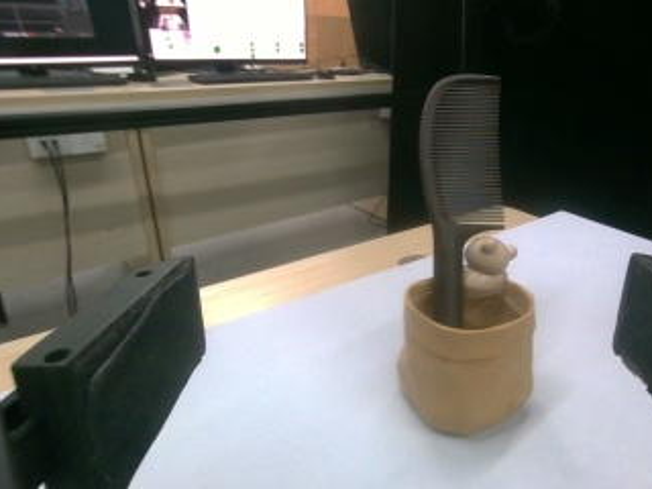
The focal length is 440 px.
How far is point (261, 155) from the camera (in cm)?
150.2
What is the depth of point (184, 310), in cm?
8.4
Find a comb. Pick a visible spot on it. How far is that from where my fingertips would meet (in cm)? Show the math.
Where the fingertips would meet: pixel (400, 274), depth ~ 11.4 cm
Comb: pixel (459, 155), depth ~ 28.6 cm
Ahead = object depth - fingertip depth = 28.6 - 11.4 = 17.2 cm
Right of the fingertips ~ 5.3 cm
Down from the fingertips ~ -6.5 cm
Total distance = sqrt(ahead**2 + right**2 + down**2) = sqrt(17.2**2 + 5.3**2 + (-6.5)**2) = 19.1 cm
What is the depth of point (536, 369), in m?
0.320
